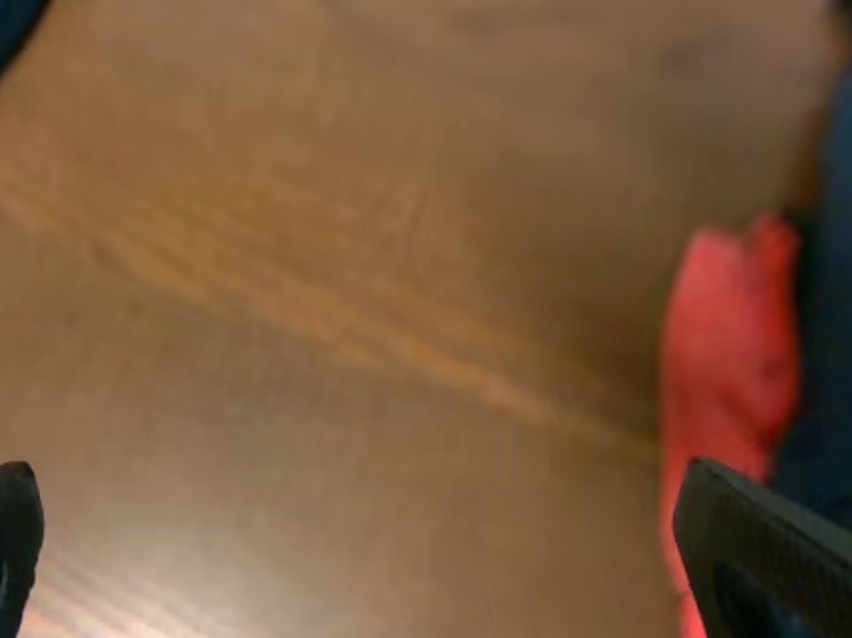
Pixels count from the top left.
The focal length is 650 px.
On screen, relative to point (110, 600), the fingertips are higher.
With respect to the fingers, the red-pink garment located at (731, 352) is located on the right.
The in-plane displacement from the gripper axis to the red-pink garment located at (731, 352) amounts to 0.19 meters to the right and 0.10 meters down.
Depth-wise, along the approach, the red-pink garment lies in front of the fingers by 0.21 meters.
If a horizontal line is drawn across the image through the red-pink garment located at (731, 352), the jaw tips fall below it.
